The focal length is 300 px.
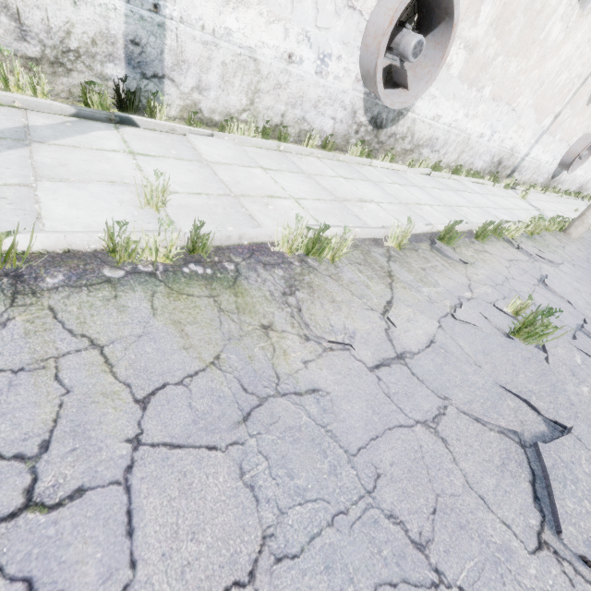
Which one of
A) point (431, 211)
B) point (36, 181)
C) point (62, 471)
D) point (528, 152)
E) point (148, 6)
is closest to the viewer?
point (62, 471)

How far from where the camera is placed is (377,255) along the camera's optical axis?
4.03 meters

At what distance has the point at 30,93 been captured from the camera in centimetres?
412

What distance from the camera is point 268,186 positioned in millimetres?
4531

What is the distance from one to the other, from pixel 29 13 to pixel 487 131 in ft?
43.1

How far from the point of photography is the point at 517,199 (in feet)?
41.4

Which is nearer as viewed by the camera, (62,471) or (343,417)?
(62,471)

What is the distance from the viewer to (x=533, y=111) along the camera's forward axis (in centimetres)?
1190

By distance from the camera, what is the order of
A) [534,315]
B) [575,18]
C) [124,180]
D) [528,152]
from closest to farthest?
1. [124,180]
2. [534,315]
3. [575,18]
4. [528,152]

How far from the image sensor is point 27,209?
2.47m

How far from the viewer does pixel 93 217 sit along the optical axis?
8.61 feet

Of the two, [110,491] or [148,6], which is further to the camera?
[148,6]

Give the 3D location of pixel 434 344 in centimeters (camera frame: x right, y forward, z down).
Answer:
(139, 296, 49)

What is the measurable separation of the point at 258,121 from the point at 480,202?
7.31m

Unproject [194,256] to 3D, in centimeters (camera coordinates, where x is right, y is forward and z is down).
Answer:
(-94, 274, -36)

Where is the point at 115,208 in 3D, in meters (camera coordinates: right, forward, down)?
(-1.71, 2.81, -0.83)

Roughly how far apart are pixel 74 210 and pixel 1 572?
2.49 metres

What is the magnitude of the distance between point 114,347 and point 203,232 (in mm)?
1370

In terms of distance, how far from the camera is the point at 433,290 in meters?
3.82

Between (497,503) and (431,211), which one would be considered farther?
(431,211)

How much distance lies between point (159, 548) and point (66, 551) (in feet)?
1.12

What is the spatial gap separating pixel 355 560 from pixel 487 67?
1214 cm

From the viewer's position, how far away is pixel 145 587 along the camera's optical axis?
3.79 feet
